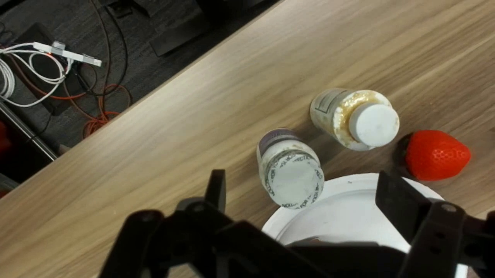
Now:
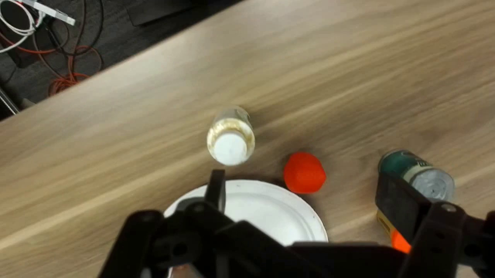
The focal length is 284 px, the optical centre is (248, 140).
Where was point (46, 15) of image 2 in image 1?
[74, 61]
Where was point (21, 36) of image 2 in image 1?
[53, 85]
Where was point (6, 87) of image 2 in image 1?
[43, 136]
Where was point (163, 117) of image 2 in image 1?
[250, 115]
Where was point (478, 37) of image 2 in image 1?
out of view
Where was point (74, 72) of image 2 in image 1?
[105, 111]
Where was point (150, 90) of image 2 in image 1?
[234, 85]
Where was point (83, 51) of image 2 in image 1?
[112, 90]
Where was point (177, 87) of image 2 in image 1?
[264, 77]
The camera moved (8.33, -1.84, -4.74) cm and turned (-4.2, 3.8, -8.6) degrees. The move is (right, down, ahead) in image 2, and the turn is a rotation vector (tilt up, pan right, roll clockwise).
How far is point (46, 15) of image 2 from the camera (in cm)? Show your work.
Match in image 1: (74, 61)
Lens distortion: small
With the camera's turn undone = (74, 61) rotated by (4.2, -3.8, 8.6) degrees = (58, 5)
Disparity in x = 58 − 46 = 12 px
Pixels from centre = 58 − 248 = -190 px
Depth = (focal length × move right − pixels from centre × move ahead) / disparity = (284 × 8.33 − (-190) × (-4.74)) / 12 = (2365.72 − 900.6) / 12 = 1465.12 / 12 = 122.1 cm
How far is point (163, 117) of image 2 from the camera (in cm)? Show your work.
Match in image 1: (250, 115)
Lens distortion: small
With the camera's turn undone = (250, 115) rotated by (4.2, -3.8, 8.6) degrees = (236, 93)
Disparity in x = 236 − 163 = 73 px
Pixels from centre = 236 − 248 = -12 px
Depth = (focal length × move right − pixels from centre × move ahead) / disparity = (284 × 8.33 − (-12) × (-4.74)) / 73 = (2365.72 − 56.88) / 73 = 2308.84 / 73 = 31.6 cm
